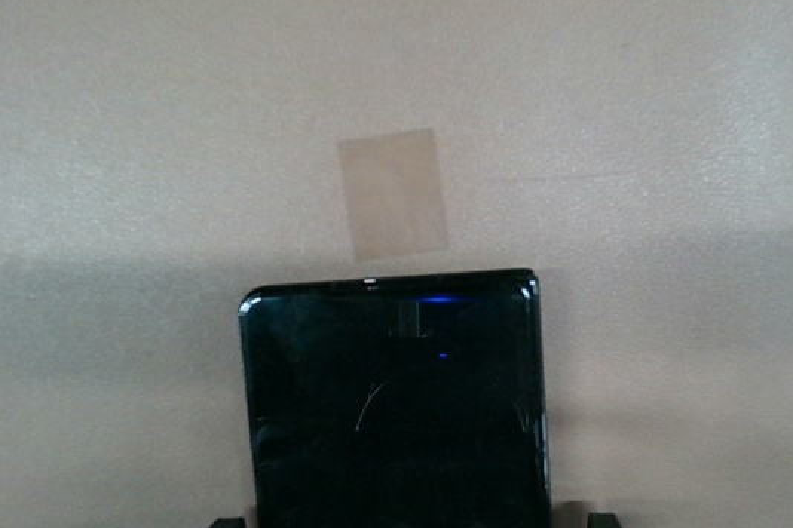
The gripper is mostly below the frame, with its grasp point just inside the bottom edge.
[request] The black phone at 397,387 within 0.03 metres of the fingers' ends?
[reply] no
